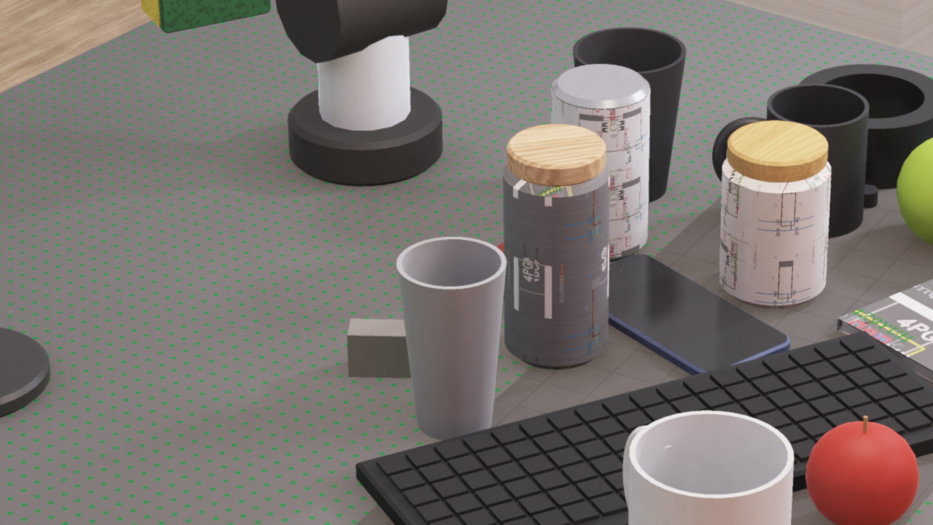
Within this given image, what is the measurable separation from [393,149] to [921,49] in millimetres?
1591

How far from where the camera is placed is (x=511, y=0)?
243.7cm

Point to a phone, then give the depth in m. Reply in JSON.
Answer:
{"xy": [684, 318], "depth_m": 1.953}

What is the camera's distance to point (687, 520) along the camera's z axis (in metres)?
1.589

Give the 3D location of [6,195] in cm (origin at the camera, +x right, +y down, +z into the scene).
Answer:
(-33.0, -4.8, 214.2)

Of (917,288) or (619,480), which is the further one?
(917,288)

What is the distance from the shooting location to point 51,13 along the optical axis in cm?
444.6

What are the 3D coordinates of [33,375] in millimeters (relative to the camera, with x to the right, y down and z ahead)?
(-273, 71, 1889)

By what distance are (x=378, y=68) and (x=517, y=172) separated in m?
0.297

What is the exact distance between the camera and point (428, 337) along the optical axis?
1.800 metres

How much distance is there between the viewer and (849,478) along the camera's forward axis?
5.615 ft

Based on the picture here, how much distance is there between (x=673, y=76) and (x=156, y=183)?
1.258 ft

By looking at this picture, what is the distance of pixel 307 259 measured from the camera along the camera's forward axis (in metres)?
2.050

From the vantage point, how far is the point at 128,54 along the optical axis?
7.722 feet

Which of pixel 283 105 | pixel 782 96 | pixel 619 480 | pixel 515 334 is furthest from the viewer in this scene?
pixel 283 105

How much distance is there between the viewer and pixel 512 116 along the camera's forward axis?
2245 mm

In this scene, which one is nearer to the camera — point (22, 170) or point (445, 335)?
point (445, 335)

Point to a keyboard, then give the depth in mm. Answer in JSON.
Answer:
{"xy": [592, 436], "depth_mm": 1809}
